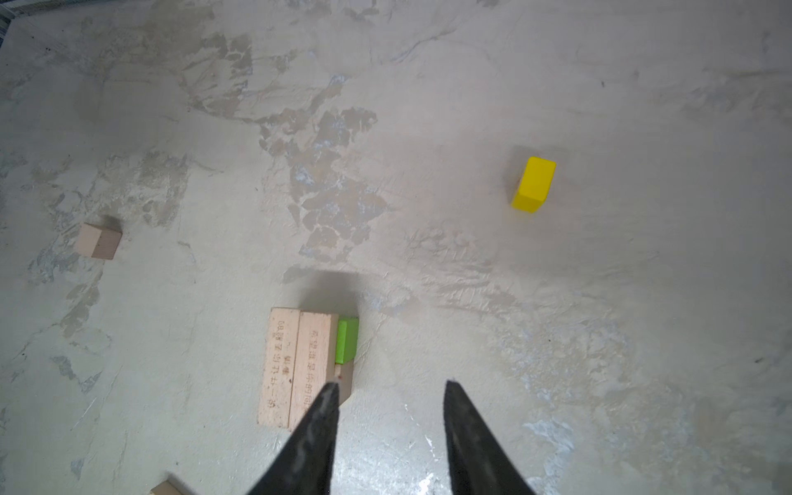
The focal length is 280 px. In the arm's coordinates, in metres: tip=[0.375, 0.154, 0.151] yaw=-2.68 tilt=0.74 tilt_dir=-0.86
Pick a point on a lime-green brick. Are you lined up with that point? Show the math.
Lime-green brick: pixel (347, 324)
Where the gripper would land, going straight down: (425, 354)
Offset right in the image ≈ -0.056 m
Offset up in the image ≈ 0.022 m
Image right, in the arm's axes = (cos(yaw), sin(yaw)) = (cos(-2.68), sin(-2.68)) = (-0.895, -0.445)
Image up, in the arm's axes = (-sin(yaw), cos(yaw)) = (0.445, -0.895)
Move = offset right × image right + offset up × image up = -0.056 × (-0.895, -0.445) + 0.022 × (0.445, -0.895) = (0.060, 0.005) m
Goal = tip + move = (0.375, 0.154) + (0.060, 0.005) = (0.435, 0.159) m
Length of the move = √(0.060² + 0.005²) = 0.060 m
Lined up (within 0.02 m)? 0.060 ≥ 0.02, so no
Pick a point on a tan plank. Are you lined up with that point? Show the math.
Tan plank: pixel (284, 318)
Where the gripper would land, going straight down: (425, 354)
Offset right in the image ≈ -0.097 m
Offset up in the image ≈ 0.026 m
Image right, in the arm's axes = (cos(yaw), sin(yaw)) = (cos(-2.68), sin(-2.68)) = (-0.895, -0.445)
Image up, in the arm's axes = (-sin(yaw), cos(yaw)) = (0.445, -0.895)
Move = offset right × image right + offset up × image up = -0.097 × (-0.895, -0.445) + 0.026 × (0.445, -0.895) = (0.098, 0.020) m
Goal = tip + move = (0.375, 0.154) + (0.098, 0.020) = (0.473, 0.174) m
Length of the move = √(0.098² + 0.020²) = 0.100 m
Lined up (within 0.02 m)? 0.100 ≥ 0.02, so no
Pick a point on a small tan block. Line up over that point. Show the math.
Small tan block: pixel (97, 239)
Where the gripper would land, going straight down: (425, 354)
Offset right in the image ≈ -0.337 m
Offset up in the image ≈ 0.100 m
Image right, in the arm's axes = (cos(yaw), sin(yaw)) = (cos(-2.68), sin(-2.68)) = (-0.895, -0.445)
Image up, in the arm's axes = (-sin(yaw), cos(yaw)) = (0.445, -0.895)
Move = offset right × image right + offset up × image up = -0.337 × (-0.895, -0.445) + 0.100 × (0.445, -0.895) = (0.346, 0.060) m
Goal = tip + move = (0.375, 0.154) + (0.346, 0.060) = (0.721, 0.214) m
Length of the move = √(0.346² + 0.060²) = 0.351 m
Lined up before the move (within 0.02 m)? 0.351 ≥ 0.02, so no
